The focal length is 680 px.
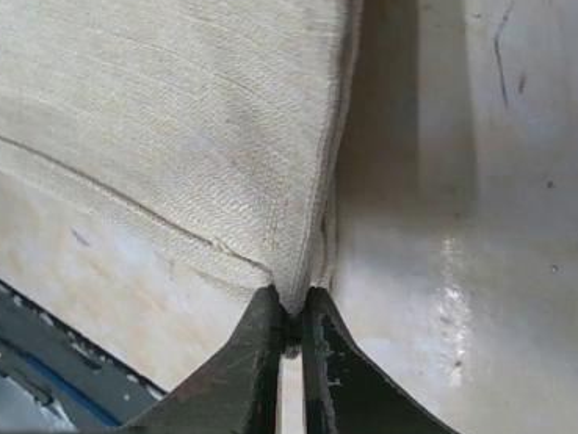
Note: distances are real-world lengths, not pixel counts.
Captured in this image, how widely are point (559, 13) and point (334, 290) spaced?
97 mm

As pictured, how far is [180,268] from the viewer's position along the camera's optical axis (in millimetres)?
227

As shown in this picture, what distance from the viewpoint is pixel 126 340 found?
1.006 ft

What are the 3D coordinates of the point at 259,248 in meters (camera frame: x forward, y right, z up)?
(0.167, -0.007, -0.008)

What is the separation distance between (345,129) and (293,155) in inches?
0.49

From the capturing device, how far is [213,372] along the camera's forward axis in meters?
0.096

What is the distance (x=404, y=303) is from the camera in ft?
0.517

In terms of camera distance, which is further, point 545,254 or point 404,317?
point 404,317

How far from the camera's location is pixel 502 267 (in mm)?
131

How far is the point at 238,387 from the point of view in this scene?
0.292 feet

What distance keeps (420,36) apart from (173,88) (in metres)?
0.071

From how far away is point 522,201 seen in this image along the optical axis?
0.119 metres

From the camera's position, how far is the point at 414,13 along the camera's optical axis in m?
0.113

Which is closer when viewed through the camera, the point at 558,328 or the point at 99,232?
the point at 558,328

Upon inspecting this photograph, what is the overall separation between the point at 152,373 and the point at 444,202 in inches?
8.29

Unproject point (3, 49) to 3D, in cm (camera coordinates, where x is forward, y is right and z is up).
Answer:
(21.2, -8.8, 5.2)

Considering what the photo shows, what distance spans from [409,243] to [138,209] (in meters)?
0.092

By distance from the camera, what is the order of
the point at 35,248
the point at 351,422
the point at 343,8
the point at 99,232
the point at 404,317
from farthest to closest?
the point at 35,248 → the point at 99,232 → the point at 404,317 → the point at 343,8 → the point at 351,422

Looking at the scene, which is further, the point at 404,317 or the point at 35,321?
the point at 35,321

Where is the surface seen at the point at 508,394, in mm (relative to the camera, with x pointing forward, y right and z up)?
(150, 49, -40)

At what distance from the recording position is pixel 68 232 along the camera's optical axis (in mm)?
283

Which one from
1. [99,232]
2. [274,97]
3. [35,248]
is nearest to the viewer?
[274,97]
